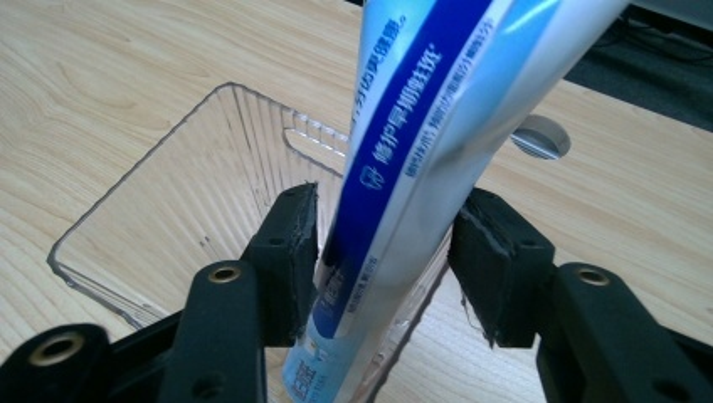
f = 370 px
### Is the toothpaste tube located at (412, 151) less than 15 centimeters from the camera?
Yes.

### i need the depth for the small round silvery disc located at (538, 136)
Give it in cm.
29.8 centimeters.

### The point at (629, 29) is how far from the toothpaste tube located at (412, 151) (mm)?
2008 millimeters.

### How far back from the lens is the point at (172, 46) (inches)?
13.5 inches.

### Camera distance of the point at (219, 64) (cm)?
33.0 centimeters.

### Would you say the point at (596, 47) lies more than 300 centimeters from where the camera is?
No.

